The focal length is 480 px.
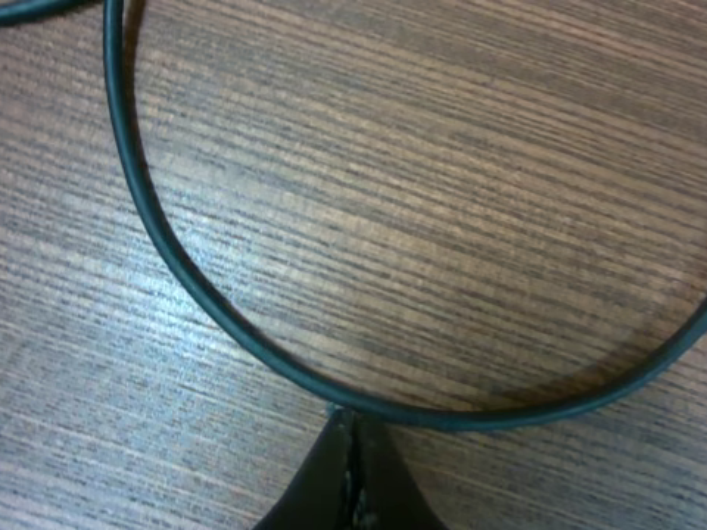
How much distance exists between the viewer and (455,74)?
0.396ft

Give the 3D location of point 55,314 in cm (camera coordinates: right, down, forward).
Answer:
(-6.7, 1.1, 10.8)

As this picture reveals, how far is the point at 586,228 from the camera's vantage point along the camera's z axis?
0.375ft

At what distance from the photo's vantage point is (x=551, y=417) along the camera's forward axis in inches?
4.09

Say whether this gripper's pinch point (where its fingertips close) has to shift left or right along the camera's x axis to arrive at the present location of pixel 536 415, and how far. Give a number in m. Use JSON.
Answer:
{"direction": "right", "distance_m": 0.040}

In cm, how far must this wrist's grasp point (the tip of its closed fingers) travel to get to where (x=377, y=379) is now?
1.5

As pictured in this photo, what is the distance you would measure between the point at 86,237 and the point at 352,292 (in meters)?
0.06

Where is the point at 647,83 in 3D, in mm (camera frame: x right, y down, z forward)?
(76, -47, 121)

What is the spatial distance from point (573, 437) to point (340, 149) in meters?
0.09

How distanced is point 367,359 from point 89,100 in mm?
92

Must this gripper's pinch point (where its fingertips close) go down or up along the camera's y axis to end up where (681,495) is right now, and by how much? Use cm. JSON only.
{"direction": "down", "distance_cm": 1.8}

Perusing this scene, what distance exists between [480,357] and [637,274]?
4.3 centimetres

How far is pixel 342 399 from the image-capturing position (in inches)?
4.08

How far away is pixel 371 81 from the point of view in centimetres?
12.0

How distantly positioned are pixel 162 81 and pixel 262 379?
0.08 metres

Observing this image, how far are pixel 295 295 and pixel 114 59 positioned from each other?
0.232 ft

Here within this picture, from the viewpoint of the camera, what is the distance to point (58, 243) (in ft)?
0.36

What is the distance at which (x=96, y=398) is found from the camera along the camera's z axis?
0.10 meters

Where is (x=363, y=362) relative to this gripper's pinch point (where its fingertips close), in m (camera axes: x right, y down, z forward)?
(0.001, -0.012, 0.012)

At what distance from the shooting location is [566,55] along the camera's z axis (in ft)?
0.40

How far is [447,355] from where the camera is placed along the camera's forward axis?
0.11 metres

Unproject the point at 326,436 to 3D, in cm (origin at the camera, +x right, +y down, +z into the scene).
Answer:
(-0.5, 2.9, 8.0)
